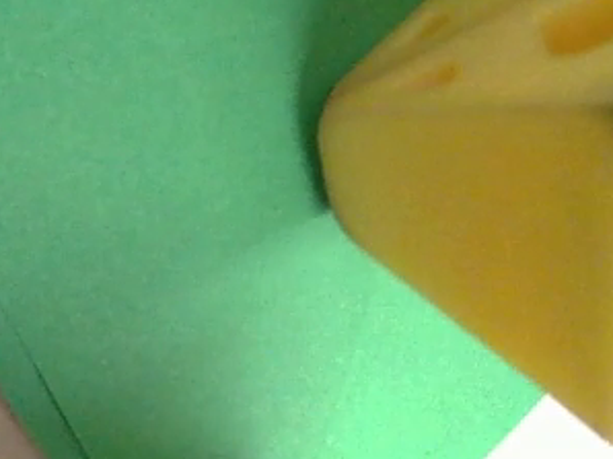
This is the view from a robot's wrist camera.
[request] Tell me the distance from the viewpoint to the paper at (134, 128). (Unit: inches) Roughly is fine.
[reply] 3 in.
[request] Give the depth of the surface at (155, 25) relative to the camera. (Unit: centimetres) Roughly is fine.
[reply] Depth: 7 cm.
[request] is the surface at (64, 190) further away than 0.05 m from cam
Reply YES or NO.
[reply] YES.
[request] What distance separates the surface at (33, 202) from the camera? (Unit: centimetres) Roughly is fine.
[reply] It's roughly 7 cm from the lens.
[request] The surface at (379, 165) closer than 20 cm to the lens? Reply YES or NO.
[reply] YES.
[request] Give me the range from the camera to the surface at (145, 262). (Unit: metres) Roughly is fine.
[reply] 0.08 m from the camera.
